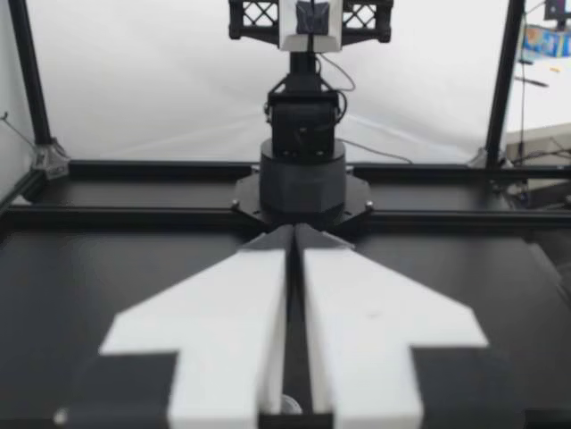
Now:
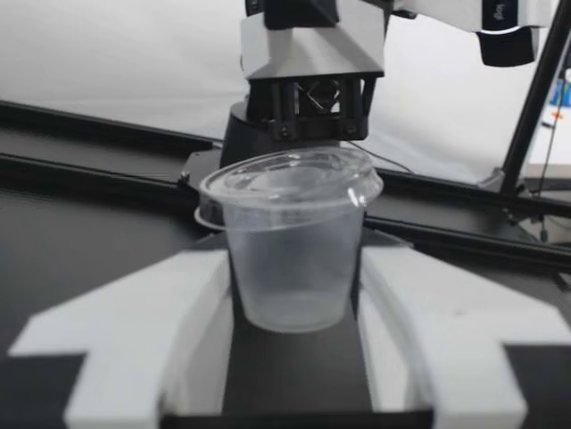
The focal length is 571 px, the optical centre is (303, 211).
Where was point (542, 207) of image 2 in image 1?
[522, 174]
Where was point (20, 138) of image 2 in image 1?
[109, 191]
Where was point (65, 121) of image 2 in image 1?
[138, 170]
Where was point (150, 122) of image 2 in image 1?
[199, 154]
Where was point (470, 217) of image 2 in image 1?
[460, 194]
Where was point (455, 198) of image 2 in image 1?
[449, 179]
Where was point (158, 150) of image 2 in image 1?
[210, 180]
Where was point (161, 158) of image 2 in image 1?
[214, 187]
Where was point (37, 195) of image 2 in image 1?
[135, 235]
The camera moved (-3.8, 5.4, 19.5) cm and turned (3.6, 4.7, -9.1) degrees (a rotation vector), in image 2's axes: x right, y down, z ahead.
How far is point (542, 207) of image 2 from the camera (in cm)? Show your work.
Match in image 1: (522, 174)
Lens distortion: small
With the camera's turn undone = (522, 174) rotated by (-3.6, -4.7, 9.1) degrees = (470, 241)
Shift in x = 470 - 542 = -72 px
Pixels from centre = 470 - 303 = 167 px
Depth = (focal length * move right - pixels from centre * move ahead) / shift = (571 * (-3.8) - 167 * 19.5) / (-72) = (-2169.8 - 3256.5) / (-72) = -5426.3 / (-72) = 75.4 cm
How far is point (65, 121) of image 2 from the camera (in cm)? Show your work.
Match in image 1: (138, 170)
Lens distortion: small
With the camera's turn undone = (138, 170) rotated by (-3.6, -4.7, 9.1) degrees = (93, 175)
Shift in y = 175 - 121 = 54 px
Pixels from centre = 175 - 211 = -36 px
Depth = (focal length * move down - pixels from centre * move ahead) / shift = (571 * 5.4 - (-36) * 19.5) / 54 = (3083.4 - (-702)) / 54 = 3785.4 / 54 = 70.1 cm
